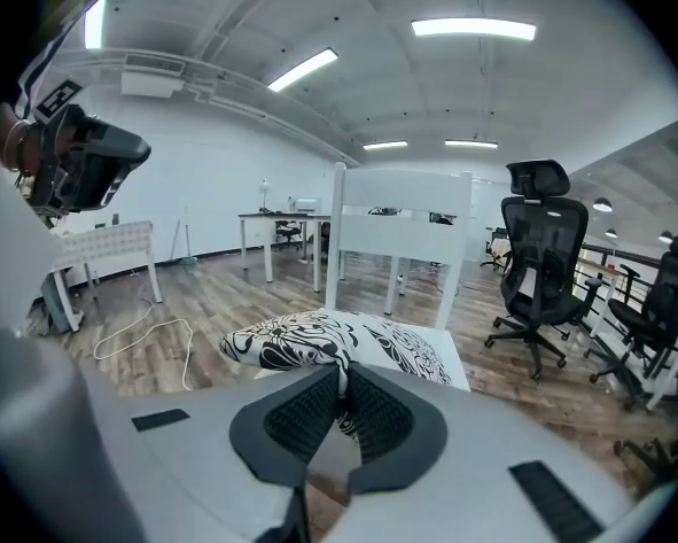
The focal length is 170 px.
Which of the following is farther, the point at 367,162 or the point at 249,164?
the point at 367,162

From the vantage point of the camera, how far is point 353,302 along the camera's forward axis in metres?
1.572

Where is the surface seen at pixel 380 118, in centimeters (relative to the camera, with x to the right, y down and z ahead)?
(111.3, -427.8, 386.3)

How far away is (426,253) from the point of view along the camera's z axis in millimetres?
409

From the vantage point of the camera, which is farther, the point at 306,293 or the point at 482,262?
the point at 482,262

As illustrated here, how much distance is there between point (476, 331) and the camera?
1.094 metres

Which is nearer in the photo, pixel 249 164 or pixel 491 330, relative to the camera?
pixel 491 330

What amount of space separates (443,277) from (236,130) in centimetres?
481.8

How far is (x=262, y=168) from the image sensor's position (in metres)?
3.429

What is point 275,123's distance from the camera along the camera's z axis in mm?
2953

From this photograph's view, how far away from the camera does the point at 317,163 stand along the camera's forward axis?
14.992ft

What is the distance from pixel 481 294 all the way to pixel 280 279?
8.397ft

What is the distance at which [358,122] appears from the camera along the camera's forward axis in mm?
4176

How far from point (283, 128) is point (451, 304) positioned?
14.978 ft

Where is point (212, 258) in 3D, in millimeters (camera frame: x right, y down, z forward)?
(-2425, -255, 2922)

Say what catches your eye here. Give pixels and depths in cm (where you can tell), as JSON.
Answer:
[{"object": "fabric", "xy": [312, 339]}, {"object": "bare seat", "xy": [447, 353], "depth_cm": 33.4}]

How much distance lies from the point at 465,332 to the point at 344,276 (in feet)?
4.756

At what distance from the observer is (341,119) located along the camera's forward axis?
4.112m
